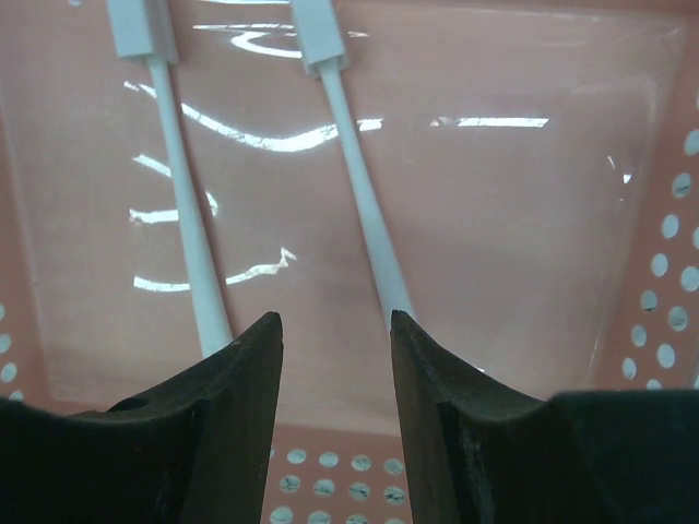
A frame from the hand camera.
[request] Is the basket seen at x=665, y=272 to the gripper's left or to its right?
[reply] right
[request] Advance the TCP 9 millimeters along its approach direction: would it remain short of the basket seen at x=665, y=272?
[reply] yes
